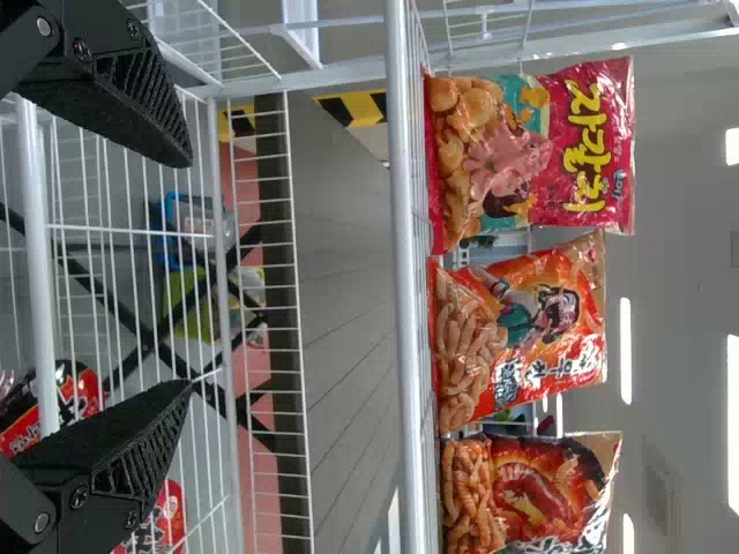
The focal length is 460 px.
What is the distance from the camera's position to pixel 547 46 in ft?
1.539

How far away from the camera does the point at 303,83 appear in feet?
1.707

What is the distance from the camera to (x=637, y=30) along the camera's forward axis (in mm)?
454
